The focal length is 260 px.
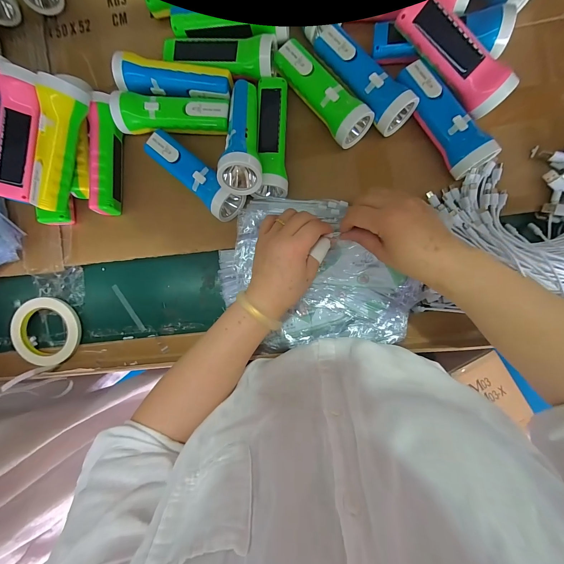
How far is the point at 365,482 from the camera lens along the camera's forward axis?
0.599 feet

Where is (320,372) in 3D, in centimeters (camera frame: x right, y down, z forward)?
(4.5, 10.4, 30.1)

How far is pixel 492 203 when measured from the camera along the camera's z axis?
0.352 metres

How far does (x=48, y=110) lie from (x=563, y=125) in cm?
67.2

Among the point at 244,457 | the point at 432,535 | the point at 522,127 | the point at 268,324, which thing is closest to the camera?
the point at 432,535

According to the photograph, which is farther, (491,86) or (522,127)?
(522,127)

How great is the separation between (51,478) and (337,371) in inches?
17.24

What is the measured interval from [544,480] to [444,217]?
268mm

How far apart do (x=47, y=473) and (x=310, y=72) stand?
0.669 metres

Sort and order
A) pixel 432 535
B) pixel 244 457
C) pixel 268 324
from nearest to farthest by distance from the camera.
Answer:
pixel 432 535 < pixel 244 457 < pixel 268 324

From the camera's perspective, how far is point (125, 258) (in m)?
0.413

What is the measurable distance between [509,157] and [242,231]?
38.3cm

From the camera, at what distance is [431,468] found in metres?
0.182

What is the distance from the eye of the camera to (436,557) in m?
0.148

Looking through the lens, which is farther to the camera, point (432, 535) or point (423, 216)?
point (423, 216)

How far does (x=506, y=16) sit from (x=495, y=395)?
820 mm

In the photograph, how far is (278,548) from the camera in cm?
15.3

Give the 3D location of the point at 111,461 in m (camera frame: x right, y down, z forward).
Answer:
(-0.163, 0.172, 0.252)

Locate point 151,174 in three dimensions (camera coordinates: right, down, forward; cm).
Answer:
(-21.2, -17.3, 42.4)

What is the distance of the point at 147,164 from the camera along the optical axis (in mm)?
420

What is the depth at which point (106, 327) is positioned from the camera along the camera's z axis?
1.455 feet

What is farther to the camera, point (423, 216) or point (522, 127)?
point (522, 127)

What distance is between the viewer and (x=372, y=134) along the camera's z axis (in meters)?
0.368
